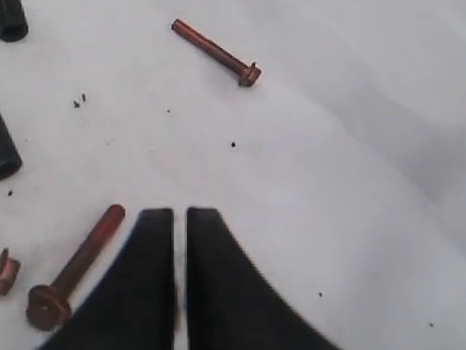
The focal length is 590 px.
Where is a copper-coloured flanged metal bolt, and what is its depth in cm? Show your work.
Location: (247, 73)
Edge pixels: (182, 21), (255, 81)
Size in the image = sqrt((255 - 182)^2 + (81 - 21)^2) = 94 px
True size: about 6.8 cm
Distance from the camera = focal length * true size / size in the image = 590 * 6.8 / 94 = 42.7 cm
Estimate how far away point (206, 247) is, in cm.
9.7
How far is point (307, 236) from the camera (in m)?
0.360
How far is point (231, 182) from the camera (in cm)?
35.6
